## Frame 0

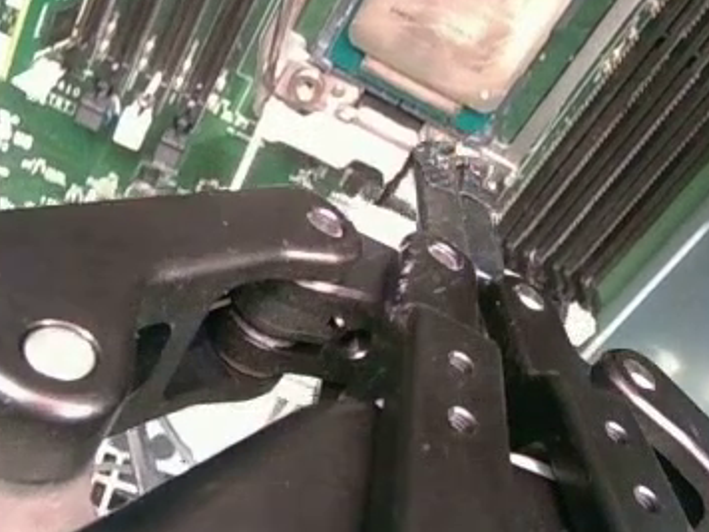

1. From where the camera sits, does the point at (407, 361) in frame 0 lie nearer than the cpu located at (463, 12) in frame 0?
Yes
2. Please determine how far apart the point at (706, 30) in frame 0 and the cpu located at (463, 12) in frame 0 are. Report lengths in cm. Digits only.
6.1
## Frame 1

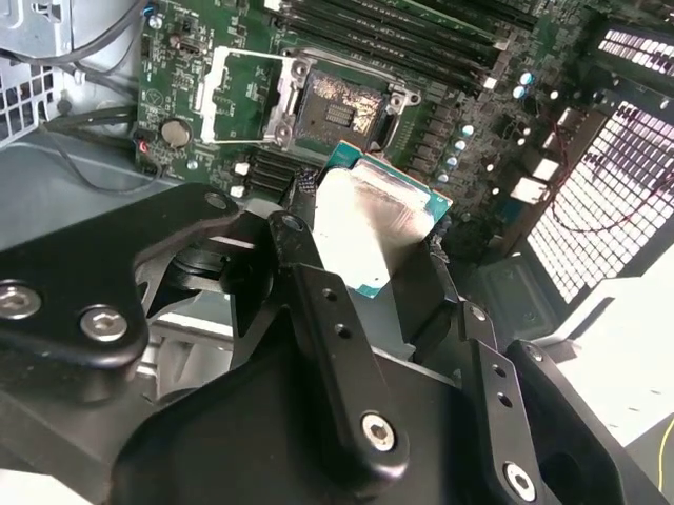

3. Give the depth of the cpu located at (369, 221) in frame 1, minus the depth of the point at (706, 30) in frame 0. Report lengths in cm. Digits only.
-4.5
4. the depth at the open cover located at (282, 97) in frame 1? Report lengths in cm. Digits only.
28.8
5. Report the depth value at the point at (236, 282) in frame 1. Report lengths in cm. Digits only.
10.8
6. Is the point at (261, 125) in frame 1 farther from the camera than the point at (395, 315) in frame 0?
Yes
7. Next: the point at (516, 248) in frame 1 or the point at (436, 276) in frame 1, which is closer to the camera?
point at (436, 276) in frame 1
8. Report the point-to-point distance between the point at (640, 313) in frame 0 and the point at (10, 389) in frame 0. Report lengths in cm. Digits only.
20.0
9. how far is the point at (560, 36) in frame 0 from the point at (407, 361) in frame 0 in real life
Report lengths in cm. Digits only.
13.4
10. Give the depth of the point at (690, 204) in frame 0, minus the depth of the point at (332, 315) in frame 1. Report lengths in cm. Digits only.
13.9
